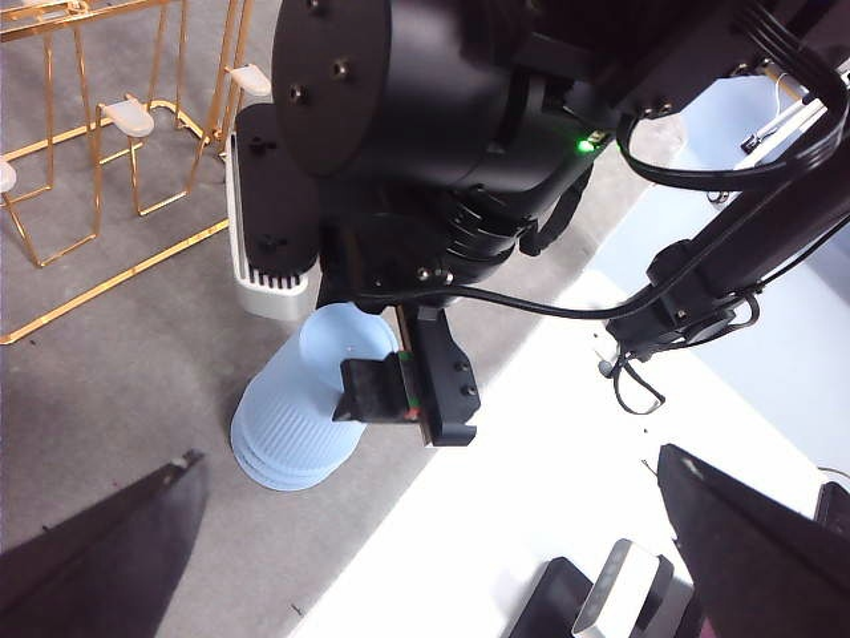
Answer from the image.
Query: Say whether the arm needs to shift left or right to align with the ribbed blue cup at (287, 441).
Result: Confirmed: left.
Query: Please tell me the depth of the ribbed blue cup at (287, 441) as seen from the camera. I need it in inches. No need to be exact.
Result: Looks like 15 in.
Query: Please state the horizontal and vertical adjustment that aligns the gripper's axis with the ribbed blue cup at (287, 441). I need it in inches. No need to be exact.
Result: The gripper should go 4 in to the left and 5 in down.
